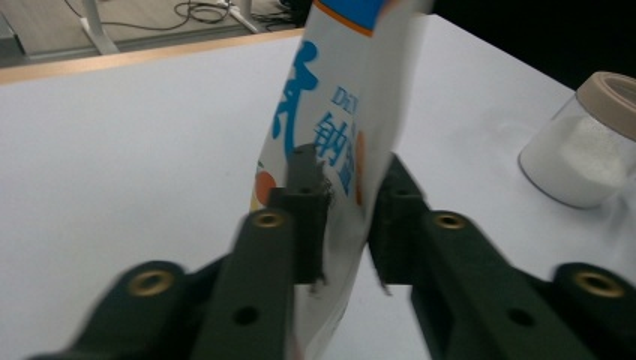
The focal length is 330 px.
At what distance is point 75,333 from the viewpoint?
146 millimetres

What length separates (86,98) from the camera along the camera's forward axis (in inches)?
9.84

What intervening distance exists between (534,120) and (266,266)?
435mm

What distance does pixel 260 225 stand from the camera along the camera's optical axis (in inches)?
2.93

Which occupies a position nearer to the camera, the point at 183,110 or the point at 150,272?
the point at 150,272

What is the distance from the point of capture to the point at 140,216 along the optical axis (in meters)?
0.19

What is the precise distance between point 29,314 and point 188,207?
8.7 centimetres

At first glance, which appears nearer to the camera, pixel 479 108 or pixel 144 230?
pixel 144 230

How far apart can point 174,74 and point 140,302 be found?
0.29 meters

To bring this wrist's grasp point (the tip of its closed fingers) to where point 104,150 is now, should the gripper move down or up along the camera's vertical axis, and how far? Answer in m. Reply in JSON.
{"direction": "up", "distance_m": 0.022}

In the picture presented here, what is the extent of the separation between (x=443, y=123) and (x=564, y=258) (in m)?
0.16

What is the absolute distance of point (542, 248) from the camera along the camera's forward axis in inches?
9.80

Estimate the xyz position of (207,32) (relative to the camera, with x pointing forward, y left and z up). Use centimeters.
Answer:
(171.0, 58.2, 78.3)

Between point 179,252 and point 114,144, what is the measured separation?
10.1 centimetres

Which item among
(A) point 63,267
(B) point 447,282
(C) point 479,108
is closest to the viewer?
(B) point 447,282

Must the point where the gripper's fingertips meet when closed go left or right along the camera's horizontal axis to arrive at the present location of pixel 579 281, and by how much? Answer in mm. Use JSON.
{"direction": "right", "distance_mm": 39}

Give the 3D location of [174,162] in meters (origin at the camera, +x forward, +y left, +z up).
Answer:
(0.226, 0.100, 0.012)

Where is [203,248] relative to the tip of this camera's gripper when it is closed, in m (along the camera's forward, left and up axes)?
(0.076, 0.076, -0.037)

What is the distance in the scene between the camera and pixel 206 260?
0.18 m

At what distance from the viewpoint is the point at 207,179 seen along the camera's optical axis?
8.76 inches

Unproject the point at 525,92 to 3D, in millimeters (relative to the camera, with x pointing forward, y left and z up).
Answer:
(440, -283, 120)

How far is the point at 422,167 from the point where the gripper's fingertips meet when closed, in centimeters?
18.9

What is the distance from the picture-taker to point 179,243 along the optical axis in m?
0.19

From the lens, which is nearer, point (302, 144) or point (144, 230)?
point (302, 144)

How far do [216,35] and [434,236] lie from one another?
1.90 meters

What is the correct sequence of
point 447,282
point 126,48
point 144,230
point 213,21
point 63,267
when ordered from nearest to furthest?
point 447,282, point 63,267, point 144,230, point 126,48, point 213,21

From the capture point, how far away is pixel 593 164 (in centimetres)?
26.0
